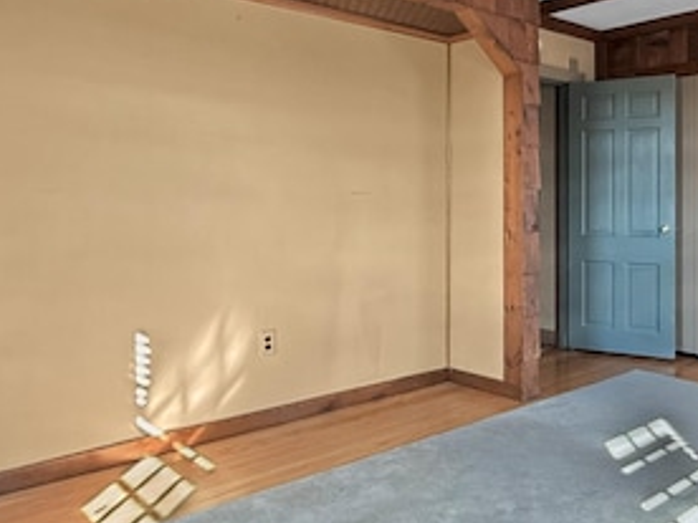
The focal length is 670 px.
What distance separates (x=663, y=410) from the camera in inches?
144

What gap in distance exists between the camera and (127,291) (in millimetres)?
3480

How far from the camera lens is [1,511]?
2.98 m

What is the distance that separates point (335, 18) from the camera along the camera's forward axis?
4067 mm

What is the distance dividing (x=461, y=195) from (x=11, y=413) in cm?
283

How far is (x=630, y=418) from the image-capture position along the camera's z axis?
359 cm

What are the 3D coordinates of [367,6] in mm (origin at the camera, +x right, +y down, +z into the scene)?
(147, -1544, 4041)

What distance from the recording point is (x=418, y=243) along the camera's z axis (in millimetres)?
4558

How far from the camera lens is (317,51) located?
13.2ft

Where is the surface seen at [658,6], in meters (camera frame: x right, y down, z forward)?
(2.28, -1.87, 4.57)

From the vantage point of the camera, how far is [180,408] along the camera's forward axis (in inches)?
143

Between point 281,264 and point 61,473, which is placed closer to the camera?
point 61,473

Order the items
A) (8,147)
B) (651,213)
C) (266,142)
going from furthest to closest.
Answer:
(651,213)
(266,142)
(8,147)

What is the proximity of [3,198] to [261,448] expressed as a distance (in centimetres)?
164

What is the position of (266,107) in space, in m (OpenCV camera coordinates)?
(-0.42, -0.87, 3.85)

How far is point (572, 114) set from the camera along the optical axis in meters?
5.28

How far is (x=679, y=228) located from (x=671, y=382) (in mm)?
1399

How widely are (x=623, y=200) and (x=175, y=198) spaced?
3.37 m

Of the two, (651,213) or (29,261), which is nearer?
(29,261)

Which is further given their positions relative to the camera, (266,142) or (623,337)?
(623,337)

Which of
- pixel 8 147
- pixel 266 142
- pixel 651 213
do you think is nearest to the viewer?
pixel 8 147

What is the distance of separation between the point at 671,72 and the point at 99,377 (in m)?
4.51

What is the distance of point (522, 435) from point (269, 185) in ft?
6.38
